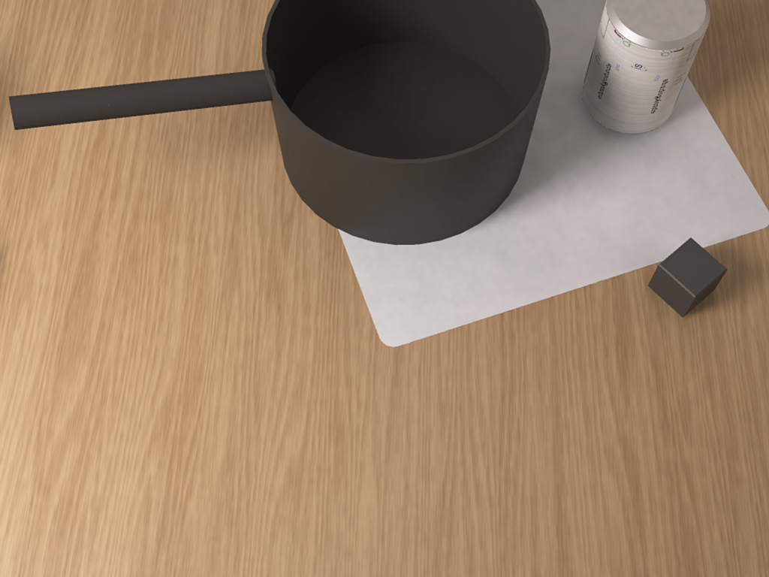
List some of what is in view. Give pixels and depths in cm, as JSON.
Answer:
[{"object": "can", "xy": [642, 61], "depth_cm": 73.1}]

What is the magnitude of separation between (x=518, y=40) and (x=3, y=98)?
1.363ft

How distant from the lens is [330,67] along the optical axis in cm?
83.7

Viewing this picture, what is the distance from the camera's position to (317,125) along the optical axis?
0.812 metres

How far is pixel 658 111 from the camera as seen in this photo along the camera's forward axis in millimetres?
786

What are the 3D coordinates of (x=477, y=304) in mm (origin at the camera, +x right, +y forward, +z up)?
(68, 746, -12)

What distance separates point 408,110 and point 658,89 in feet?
0.635

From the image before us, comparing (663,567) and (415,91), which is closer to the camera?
(663,567)

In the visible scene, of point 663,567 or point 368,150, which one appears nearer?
point 663,567

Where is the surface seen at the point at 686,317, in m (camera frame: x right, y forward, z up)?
(0.219, 0.742, -0.021)

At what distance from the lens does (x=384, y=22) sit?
2.716ft

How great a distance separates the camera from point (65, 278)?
756mm

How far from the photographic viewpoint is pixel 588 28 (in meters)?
0.861

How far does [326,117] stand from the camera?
81.5 cm

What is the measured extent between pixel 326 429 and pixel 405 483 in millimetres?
66

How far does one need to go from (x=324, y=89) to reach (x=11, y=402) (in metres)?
0.340

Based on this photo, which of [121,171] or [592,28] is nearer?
[121,171]

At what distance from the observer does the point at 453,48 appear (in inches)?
33.14
